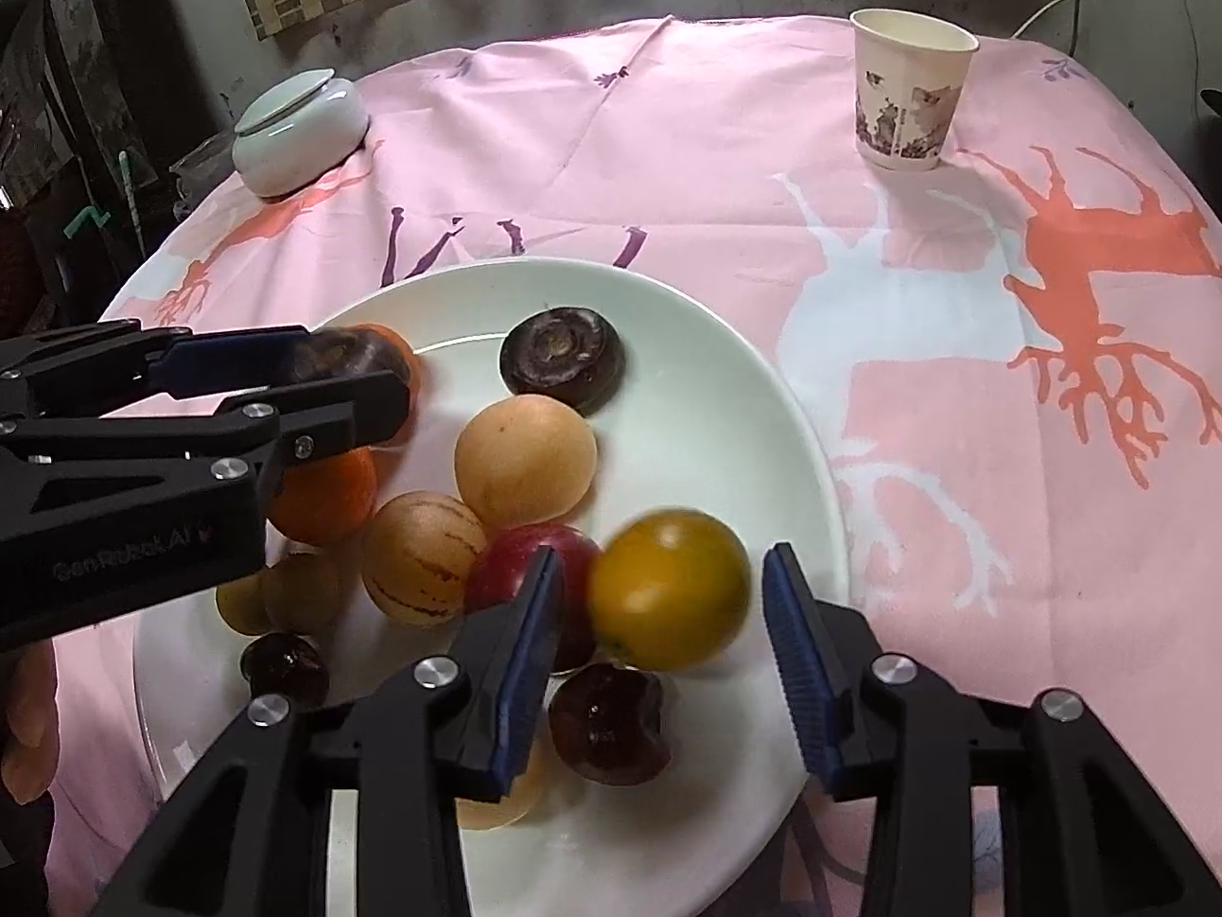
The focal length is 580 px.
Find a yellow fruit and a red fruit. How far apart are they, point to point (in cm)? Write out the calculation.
Yellow fruit: at (671, 588), depth ≈ 12.2 cm
Red fruit: at (497, 574), depth ≈ 13.8 cm
Difference in the image plane ≈ 4.4 cm
Depth difference = 13.8 − 12.2 = 1.6 cm
Distance = √(difference in the image plane² + depth difference²) = √(4.4² + 1.6²) = 4.7 cm
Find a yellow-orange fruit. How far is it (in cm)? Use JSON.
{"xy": [424, 545], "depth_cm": 14.5}
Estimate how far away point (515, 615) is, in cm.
9.2
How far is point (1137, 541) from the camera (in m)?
0.14
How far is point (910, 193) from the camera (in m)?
0.27
